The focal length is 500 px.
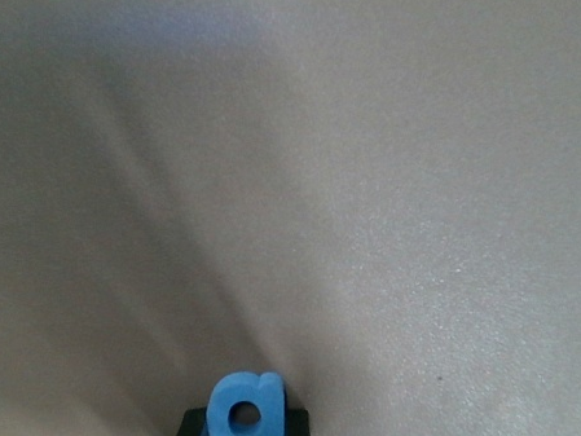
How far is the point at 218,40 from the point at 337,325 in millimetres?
91

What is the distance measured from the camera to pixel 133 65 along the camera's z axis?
0.146 m

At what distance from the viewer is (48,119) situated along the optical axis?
0.146 metres

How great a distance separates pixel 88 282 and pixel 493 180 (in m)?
0.125

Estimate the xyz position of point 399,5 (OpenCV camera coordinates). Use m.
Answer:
(0.031, -0.060, 0.148)

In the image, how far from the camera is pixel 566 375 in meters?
0.154

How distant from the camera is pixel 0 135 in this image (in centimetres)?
14.6

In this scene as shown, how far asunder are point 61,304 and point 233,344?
0.054m

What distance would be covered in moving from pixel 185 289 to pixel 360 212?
0.187ft

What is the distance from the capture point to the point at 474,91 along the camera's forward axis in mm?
149

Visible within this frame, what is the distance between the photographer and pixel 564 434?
15.4 cm

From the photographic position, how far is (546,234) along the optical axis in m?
0.152

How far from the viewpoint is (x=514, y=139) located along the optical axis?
150 mm

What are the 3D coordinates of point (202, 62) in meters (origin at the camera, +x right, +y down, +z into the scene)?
(-0.025, -0.044, 0.147)

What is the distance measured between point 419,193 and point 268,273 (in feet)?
0.167

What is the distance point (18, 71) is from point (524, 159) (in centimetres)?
15.0

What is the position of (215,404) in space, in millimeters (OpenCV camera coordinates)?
(-22, 55, 144)

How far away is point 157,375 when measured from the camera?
150mm
